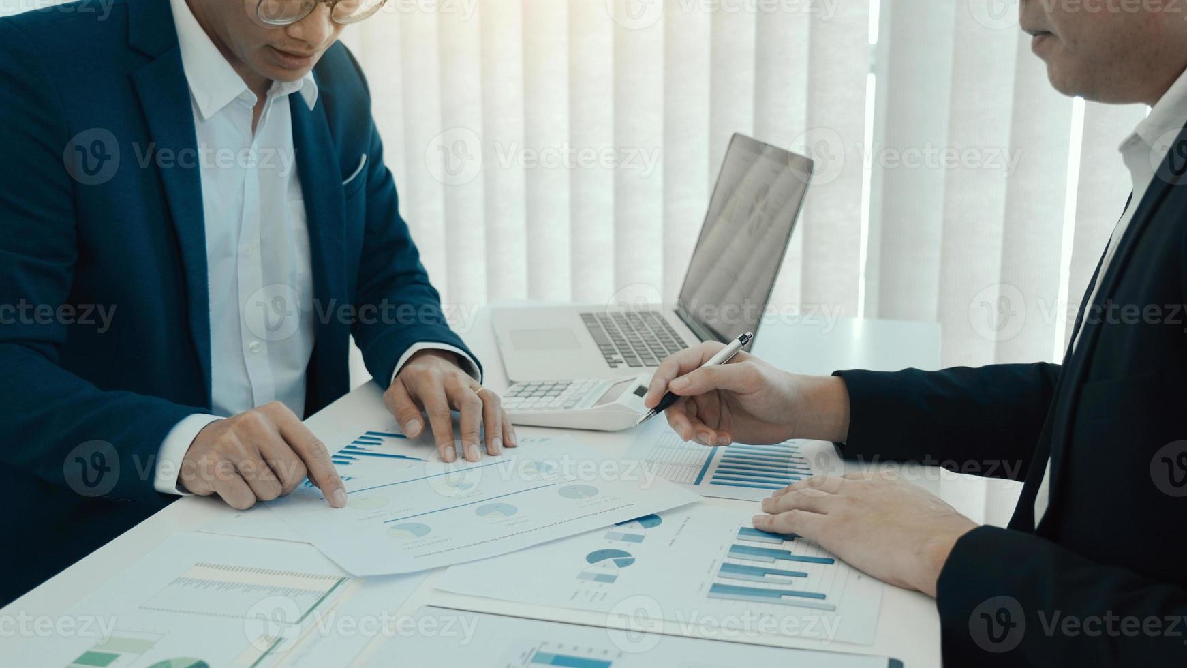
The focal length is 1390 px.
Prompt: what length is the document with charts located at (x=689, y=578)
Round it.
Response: 0.28 m

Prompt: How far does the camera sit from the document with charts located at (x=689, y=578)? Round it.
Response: 0.90 m

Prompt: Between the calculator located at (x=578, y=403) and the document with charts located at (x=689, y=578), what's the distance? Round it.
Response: 0.32 m

